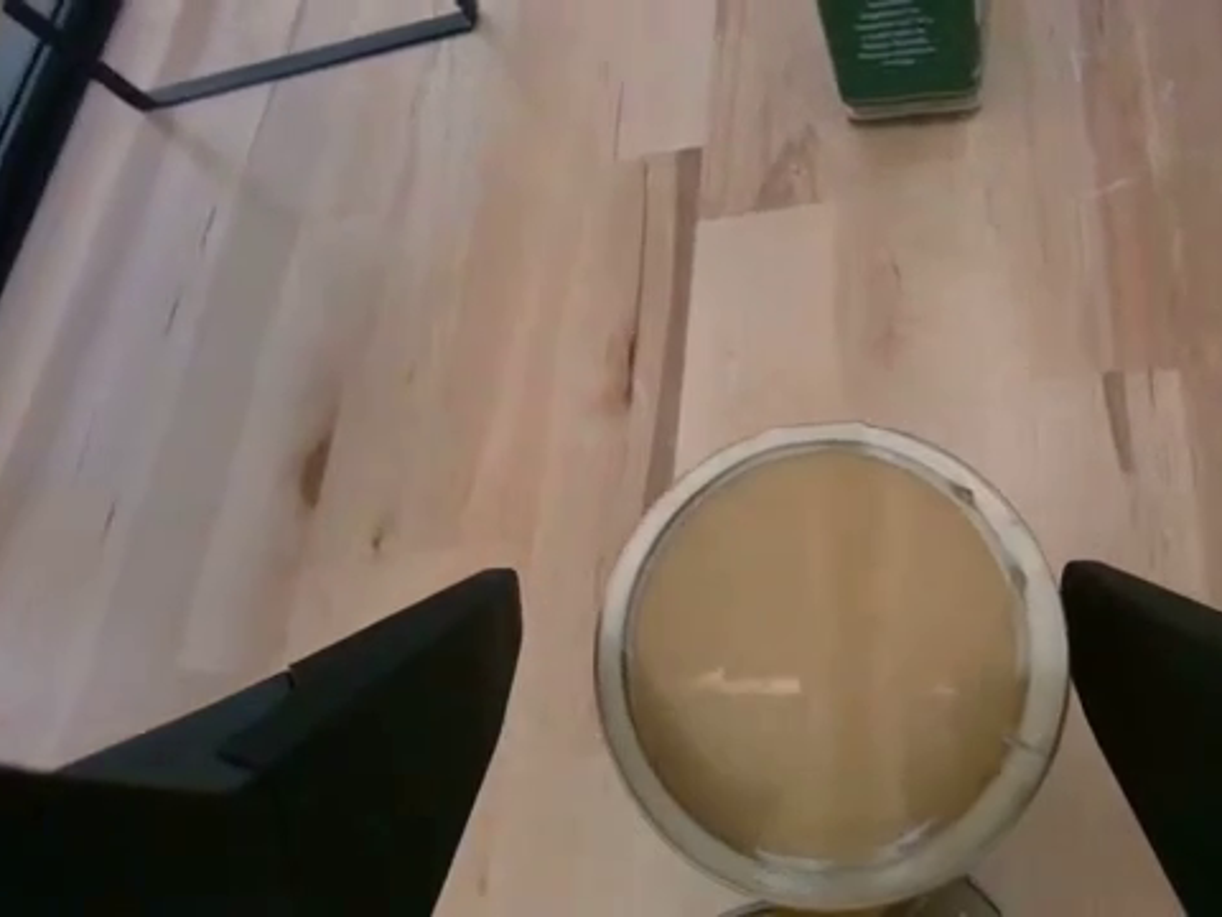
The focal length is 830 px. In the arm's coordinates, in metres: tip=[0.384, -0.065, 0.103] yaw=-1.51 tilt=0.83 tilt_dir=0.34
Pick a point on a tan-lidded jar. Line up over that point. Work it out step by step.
Tan-lidded jar: at (831, 635)
Where the gripper would land: (797, 609)
Offset right in the picture ≈ 0.006 m
Offset up in the picture ≈ -0.005 m
Picture right, in the arm's axes = (cos(yaw), sin(yaw)) = (cos(-1.51), sin(-1.51)) = (0.061, -0.998)
Picture up, in the arm's axes = (-sin(yaw), cos(yaw)) = (0.998, 0.061)
Move = offset right · picture right + offset up · picture up = 0.006 · (0.061, -0.998) + (-0.005) · (0.998, 0.061) = (-0.005, -0.006) m
New position = tip + move = (0.384, -0.065) + (-0.005, -0.006) = (0.379, -0.071) m
Length of the move = √((-0.005)² + (-0.006)²) = 0.008 m
Already lined up (within 0.02 m)? 0.008 < 0.02, so yes
